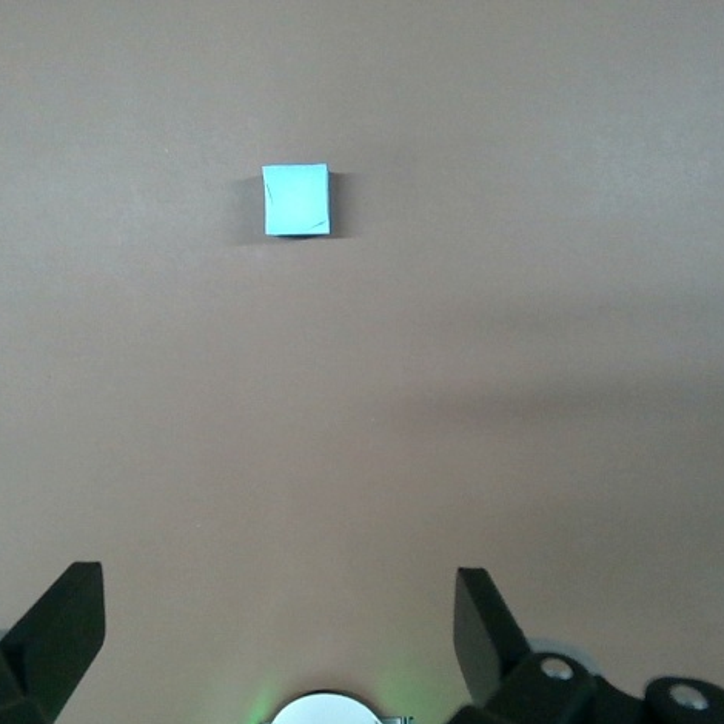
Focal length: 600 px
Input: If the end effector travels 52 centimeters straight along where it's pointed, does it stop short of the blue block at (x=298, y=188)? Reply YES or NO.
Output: NO
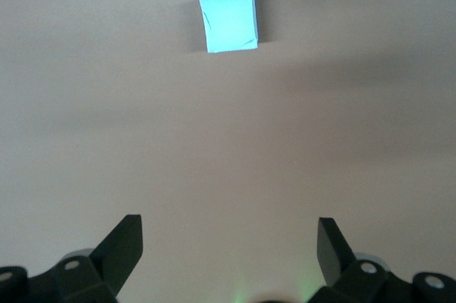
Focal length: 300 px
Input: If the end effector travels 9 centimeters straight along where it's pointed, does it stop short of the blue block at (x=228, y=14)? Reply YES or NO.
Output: YES
